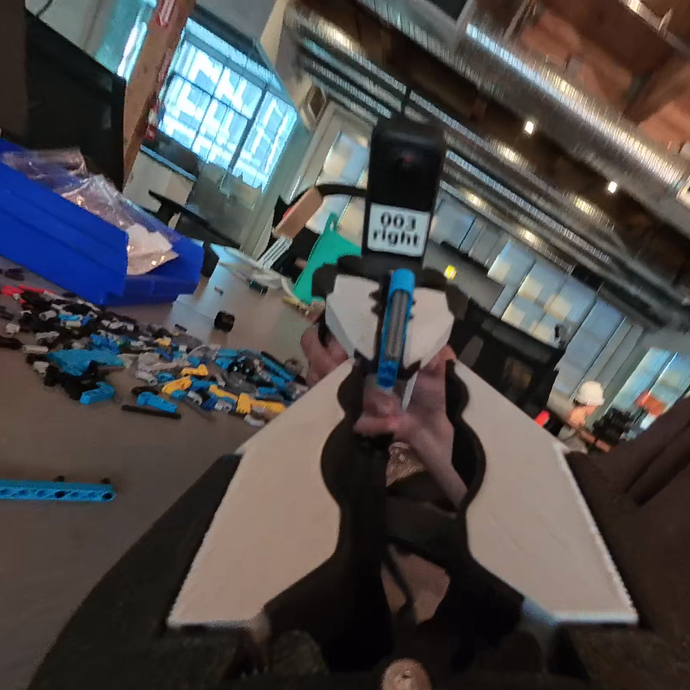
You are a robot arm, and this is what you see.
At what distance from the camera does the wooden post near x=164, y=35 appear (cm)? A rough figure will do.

~421 centimeters

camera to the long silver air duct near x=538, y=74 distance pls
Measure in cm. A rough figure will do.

~332 centimeters

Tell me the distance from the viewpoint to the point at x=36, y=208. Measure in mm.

~586 millimeters

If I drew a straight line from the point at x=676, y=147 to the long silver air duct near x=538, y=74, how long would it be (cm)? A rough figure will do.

~164 centimeters

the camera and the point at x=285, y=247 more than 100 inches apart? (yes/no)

No

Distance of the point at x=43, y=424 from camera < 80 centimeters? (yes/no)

Yes

